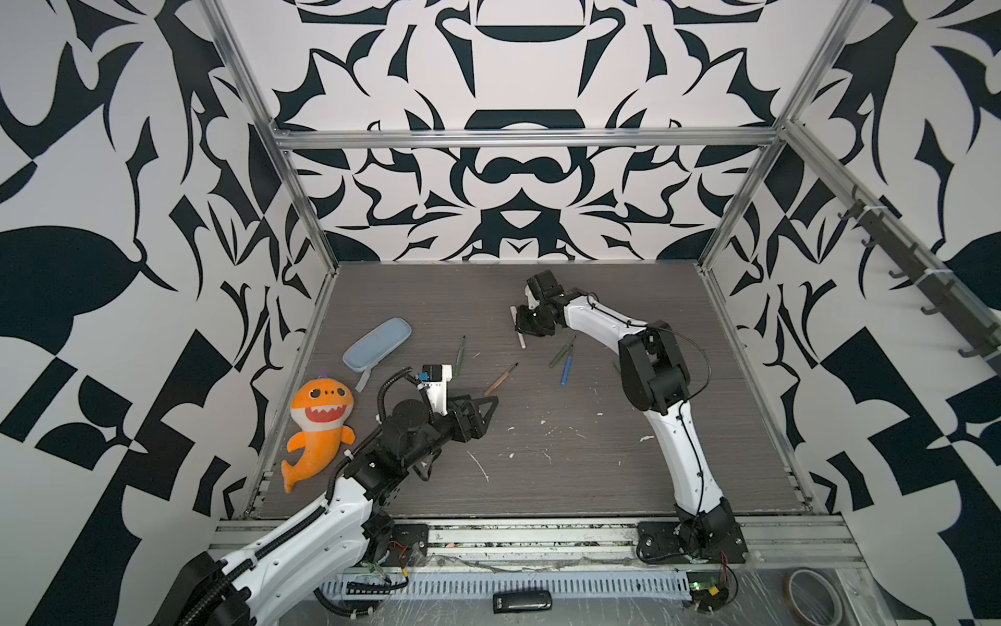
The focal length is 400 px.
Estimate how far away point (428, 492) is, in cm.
82.1
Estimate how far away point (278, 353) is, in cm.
97.8
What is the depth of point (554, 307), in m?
0.829
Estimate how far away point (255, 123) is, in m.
0.921
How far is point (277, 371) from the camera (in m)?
0.997
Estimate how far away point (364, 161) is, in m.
1.026
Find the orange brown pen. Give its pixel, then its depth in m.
(504, 375), 0.981 m
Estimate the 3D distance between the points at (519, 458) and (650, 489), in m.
0.282
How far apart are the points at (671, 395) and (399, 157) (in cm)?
85.3
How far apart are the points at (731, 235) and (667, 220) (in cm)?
19.0
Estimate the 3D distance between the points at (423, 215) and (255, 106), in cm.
45.8
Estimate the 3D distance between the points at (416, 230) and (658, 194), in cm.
71.5
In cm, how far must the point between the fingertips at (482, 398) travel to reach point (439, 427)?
12.7
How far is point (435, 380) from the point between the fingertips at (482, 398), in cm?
13.0
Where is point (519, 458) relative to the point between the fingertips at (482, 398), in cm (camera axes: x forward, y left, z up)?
7.0, -7.6, -14.6
